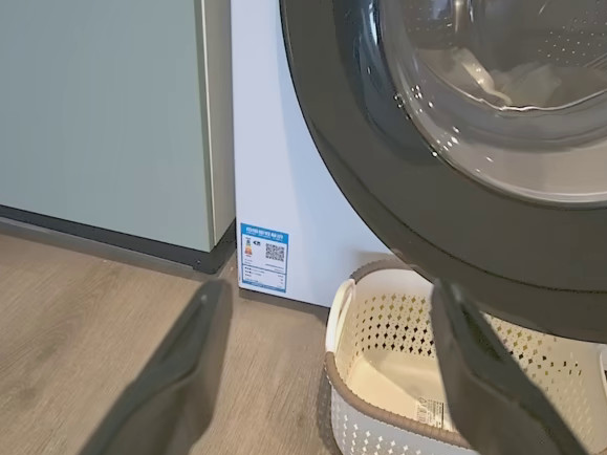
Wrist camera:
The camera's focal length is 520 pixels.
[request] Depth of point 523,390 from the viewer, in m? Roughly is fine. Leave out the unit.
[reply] 0.07
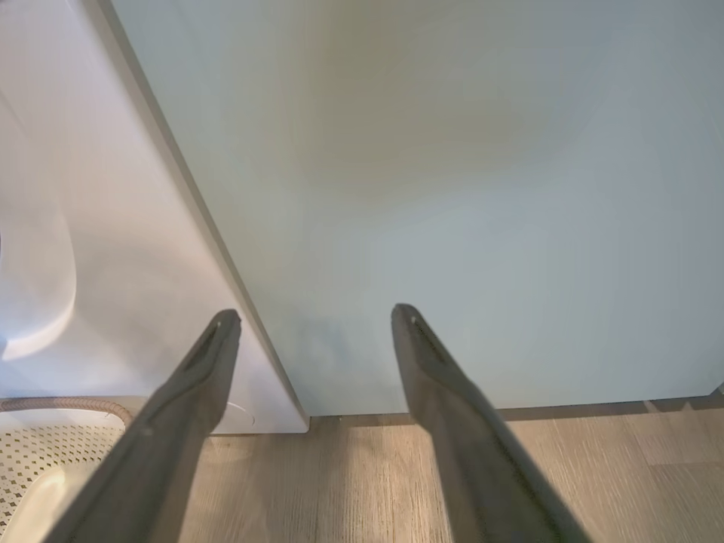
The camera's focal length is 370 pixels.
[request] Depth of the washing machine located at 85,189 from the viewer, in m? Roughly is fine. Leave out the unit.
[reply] 0.19
